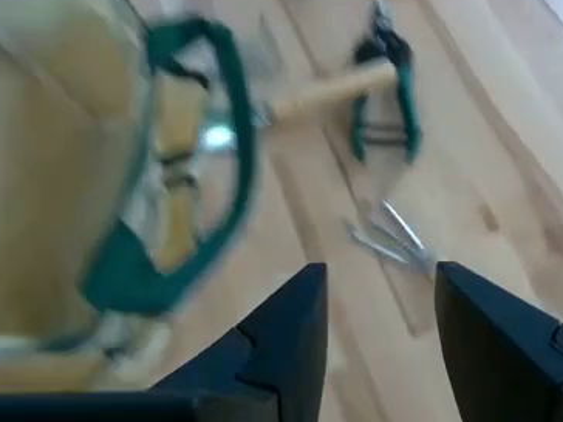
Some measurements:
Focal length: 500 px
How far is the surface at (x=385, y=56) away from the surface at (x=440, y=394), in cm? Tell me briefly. Roughly 25.1 cm.
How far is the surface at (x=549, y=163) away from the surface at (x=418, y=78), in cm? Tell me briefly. Roughly 12.0 cm.
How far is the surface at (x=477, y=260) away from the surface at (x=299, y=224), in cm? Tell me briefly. Roughly 12.3 cm.
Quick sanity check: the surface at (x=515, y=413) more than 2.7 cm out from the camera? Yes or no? Yes
